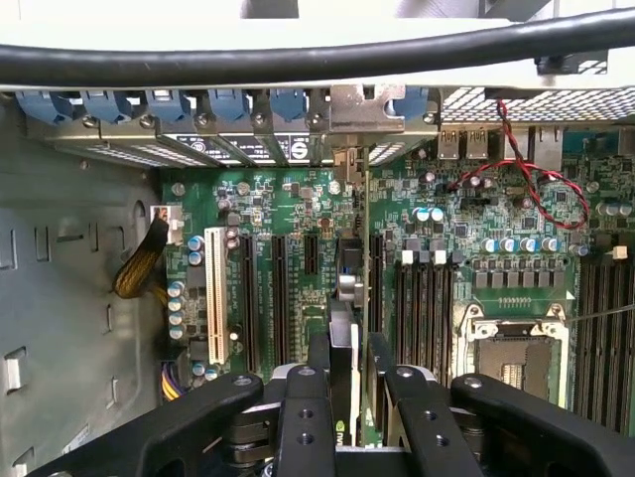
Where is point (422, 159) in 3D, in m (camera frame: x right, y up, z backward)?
(0.067, 0.053, -0.249)

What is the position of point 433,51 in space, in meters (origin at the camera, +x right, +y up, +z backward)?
(0.027, 0.044, -0.089)

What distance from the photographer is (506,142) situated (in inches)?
8.78

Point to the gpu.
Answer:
[347,283]

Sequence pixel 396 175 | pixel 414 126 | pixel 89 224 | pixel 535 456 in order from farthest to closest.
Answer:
1. pixel 396 175
2. pixel 89 224
3. pixel 414 126
4. pixel 535 456

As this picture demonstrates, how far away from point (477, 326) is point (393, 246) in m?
0.08

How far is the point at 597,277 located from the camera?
0.842ft

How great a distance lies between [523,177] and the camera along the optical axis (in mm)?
252

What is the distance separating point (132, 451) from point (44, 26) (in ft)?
0.33

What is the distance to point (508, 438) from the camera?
0.309 feet

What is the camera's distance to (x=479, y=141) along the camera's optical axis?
235mm

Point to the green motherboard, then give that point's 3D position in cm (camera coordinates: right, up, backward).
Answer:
(289, 199), at (-1.8, 2.8, -25.3)

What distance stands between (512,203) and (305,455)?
233mm

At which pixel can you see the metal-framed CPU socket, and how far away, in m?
(511, 348), 0.260 m

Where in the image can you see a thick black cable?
(299, 62)

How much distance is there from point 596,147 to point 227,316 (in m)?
0.26

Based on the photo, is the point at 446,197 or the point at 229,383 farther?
the point at 446,197

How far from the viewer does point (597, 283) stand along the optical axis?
0.26 m

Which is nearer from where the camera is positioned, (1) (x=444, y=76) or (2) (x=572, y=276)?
(1) (x=444, y=76)

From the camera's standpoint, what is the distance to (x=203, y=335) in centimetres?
25.9

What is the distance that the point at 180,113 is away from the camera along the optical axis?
13.2 centimetres
